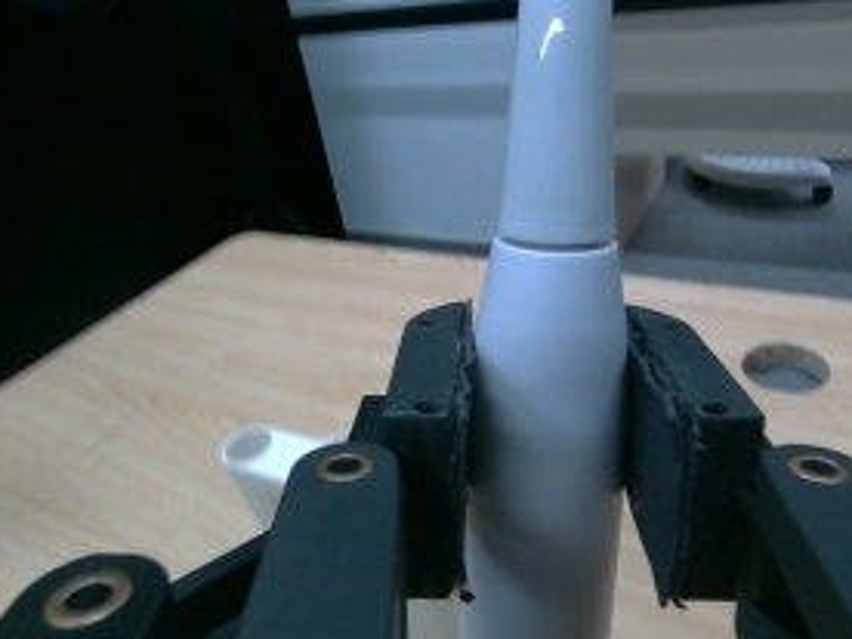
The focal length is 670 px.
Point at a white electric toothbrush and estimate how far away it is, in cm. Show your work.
Location: (547, 334)
Endpoints: (476, 315), (625, 322)
Span in pixels = √((625 − 476)² + (322 − 315)²) = 149 px
Real span ≈ 2.0 cm
Distance from the camera = focal length × real span ÷ span in pixels = 670 × 2.0 ÷ 149 = 9.0 cm
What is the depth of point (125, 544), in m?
0.372
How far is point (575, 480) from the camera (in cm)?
9.2
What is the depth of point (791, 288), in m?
1.482
